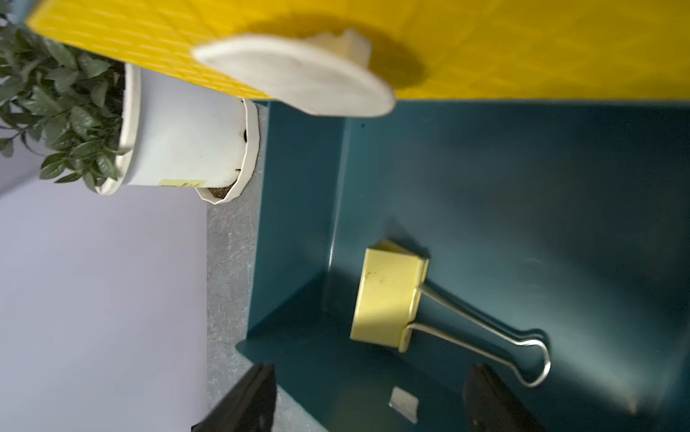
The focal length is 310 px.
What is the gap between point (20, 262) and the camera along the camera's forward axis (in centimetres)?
37.7

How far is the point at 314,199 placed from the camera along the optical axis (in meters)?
0.195

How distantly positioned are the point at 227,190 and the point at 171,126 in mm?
121

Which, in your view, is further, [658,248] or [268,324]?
[268,324]

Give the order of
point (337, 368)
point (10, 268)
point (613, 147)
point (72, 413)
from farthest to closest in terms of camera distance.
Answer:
point (72, 413)
point (10, 268)
point (337, 368)
point (613, 147)

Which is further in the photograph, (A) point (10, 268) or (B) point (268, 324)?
(A) point (10, 268)

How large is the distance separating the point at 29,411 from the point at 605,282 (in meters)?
0.563

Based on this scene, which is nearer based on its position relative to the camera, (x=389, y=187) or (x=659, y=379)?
(x=659, y=379)

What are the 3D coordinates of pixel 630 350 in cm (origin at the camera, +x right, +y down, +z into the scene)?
(11.0, 4.8, 11.3)

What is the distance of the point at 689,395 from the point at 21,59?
462 mm

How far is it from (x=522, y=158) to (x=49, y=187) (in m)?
0.499

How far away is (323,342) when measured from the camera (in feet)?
0.616

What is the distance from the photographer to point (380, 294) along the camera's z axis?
0.172 metres

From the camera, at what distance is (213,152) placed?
37.4 centimetres

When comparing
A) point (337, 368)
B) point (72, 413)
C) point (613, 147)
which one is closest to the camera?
point (613, 147)

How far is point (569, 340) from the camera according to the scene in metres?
0.126

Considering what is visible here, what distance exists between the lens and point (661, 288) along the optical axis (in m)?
0.107

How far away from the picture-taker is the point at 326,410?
5.82 inches

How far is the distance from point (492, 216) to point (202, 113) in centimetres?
32.7

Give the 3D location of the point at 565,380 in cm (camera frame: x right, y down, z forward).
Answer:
(9.4, 6.5, 12.8)

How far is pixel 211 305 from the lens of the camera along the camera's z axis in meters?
0.483

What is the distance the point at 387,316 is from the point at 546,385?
0.257ft

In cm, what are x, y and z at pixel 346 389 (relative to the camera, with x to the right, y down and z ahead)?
(0.1, 8.1, 15.9)
